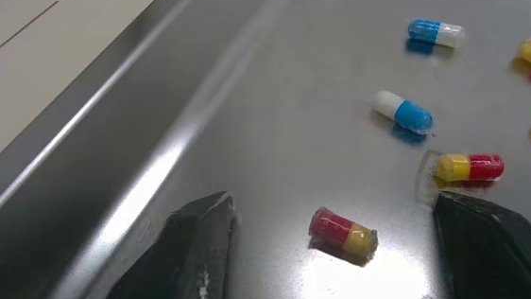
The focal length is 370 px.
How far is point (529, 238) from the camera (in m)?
0.071
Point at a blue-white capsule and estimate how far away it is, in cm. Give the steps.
Location: (427, 30)
Edges: (408, 27), (463, 38)
Size in the image = √((463 - 408)² + (38 - 27)²) = 56 px
True size ≈ 2.1 cm
Depth = focal length × true size / size in the image = 370 × 2.1 / 56 = 13.9 cm
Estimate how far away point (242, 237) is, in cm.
10.1
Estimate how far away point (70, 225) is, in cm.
9.4
